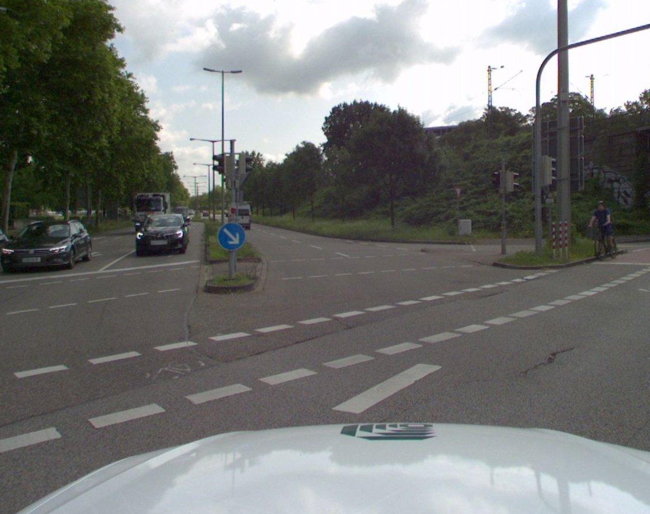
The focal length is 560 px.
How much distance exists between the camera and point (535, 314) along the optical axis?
8188 millimetres

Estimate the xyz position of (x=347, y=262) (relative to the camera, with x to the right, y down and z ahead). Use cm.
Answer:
(78, 14, 1810)

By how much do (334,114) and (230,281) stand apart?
62021 mm

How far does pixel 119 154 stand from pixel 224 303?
135 feet

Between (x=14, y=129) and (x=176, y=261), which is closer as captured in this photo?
(x=176, y=261)

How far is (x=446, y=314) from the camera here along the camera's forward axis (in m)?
8.38

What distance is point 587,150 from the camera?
37.4 m

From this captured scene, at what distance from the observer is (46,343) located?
306 inches

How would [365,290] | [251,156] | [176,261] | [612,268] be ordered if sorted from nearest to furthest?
[365,290], [612,268], [251,156], [176,261]

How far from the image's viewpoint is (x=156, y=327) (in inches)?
331

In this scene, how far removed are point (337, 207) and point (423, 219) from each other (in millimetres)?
26451

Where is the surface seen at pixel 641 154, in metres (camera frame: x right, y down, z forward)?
(19.74, -6.24, 32.85)

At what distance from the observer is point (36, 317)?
9.76 metres

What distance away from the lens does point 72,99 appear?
32.2 metres

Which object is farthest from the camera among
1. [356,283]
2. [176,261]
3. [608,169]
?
[608,169]

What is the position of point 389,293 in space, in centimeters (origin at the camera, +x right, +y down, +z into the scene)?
(128, 67, 1086)

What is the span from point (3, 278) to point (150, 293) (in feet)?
21.5

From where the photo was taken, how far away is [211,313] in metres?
9.52

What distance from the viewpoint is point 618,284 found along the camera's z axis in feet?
37.1

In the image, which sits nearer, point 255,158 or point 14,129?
point 255,158

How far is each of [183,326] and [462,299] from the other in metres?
4.66

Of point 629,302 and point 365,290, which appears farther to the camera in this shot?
point 365,290

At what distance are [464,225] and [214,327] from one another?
25855 mm
